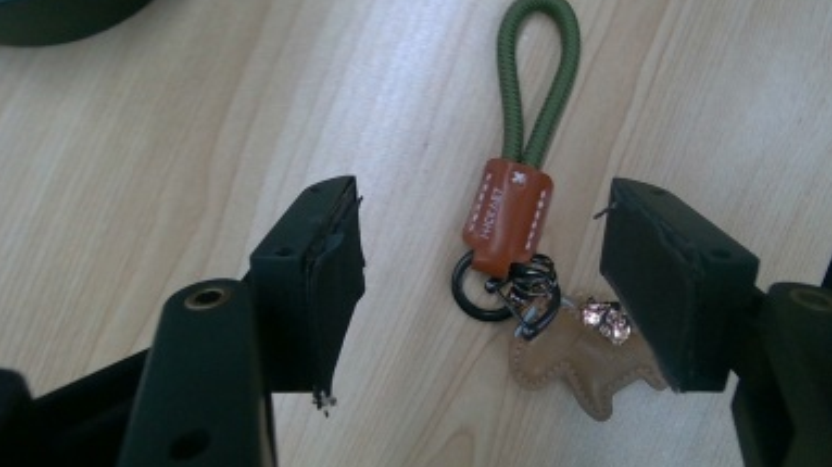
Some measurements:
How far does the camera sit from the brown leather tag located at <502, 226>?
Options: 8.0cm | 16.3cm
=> 16.3cm
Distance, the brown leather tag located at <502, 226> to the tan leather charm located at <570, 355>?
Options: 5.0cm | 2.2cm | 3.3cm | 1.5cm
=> 5.0cm
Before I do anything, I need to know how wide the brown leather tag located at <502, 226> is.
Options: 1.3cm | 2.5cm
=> 2.5cm
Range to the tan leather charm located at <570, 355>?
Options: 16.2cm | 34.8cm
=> 16.2cm
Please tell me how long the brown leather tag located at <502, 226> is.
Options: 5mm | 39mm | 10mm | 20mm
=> 39mm
